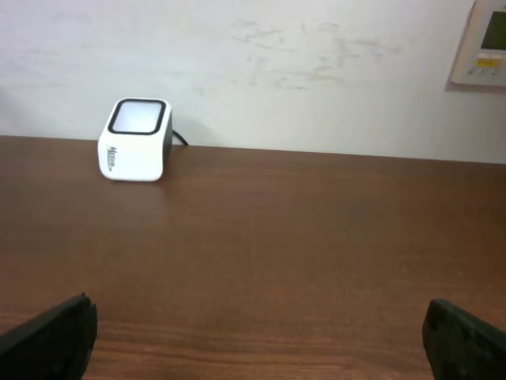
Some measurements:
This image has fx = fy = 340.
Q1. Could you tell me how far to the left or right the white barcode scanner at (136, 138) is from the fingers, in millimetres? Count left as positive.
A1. 173

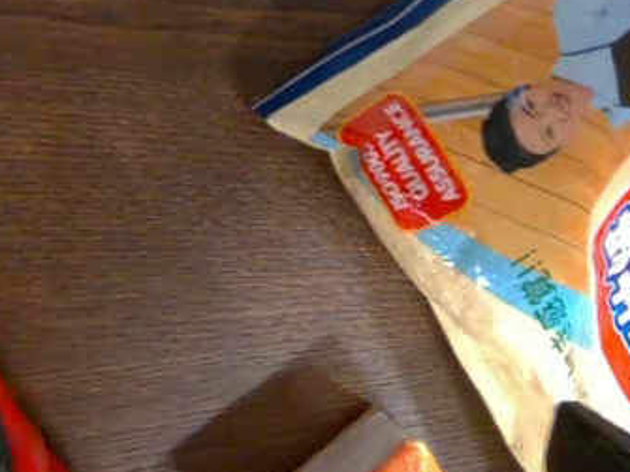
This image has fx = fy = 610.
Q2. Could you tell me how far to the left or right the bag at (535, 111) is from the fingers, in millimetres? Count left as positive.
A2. -56

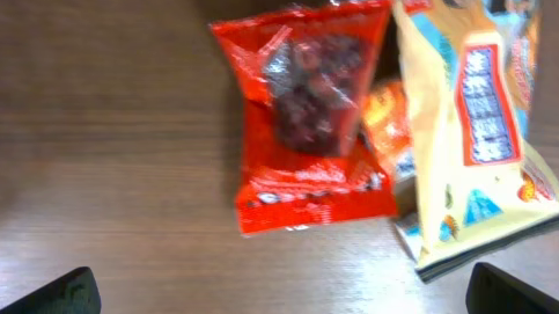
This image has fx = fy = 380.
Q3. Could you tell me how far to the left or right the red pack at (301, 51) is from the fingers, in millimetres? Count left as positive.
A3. -10

